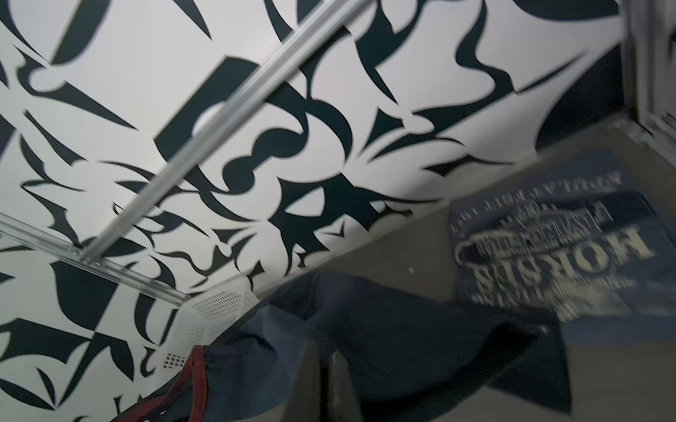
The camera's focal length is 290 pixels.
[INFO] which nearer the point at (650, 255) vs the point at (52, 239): the point at (650, 255)
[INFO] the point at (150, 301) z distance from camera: 35 inches
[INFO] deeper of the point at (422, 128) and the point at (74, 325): the point at (74, 325)
